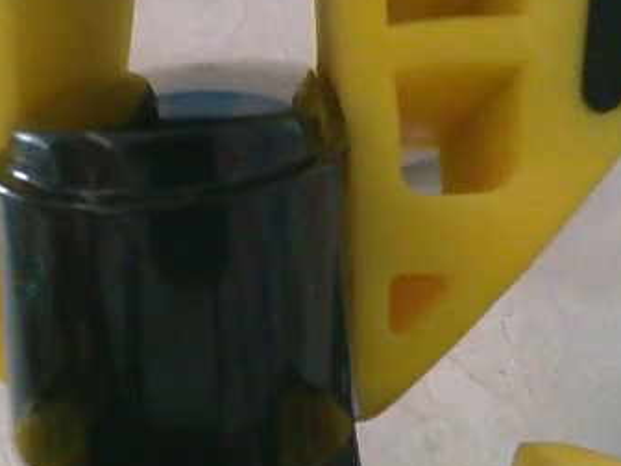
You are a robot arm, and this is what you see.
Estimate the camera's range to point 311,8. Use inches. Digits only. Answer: 16.5
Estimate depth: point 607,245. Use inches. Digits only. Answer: 12.5
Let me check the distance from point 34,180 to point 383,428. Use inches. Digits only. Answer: 9.6
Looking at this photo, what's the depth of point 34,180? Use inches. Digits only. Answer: 2.0
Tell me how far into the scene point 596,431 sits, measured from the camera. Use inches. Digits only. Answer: 10.8
